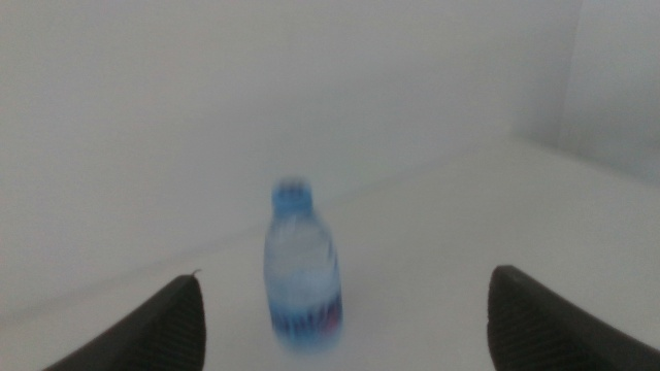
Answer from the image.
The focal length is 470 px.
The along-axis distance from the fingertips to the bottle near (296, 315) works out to 0.22 m.
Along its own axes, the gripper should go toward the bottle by 0.03 m left and 0.16 m down.
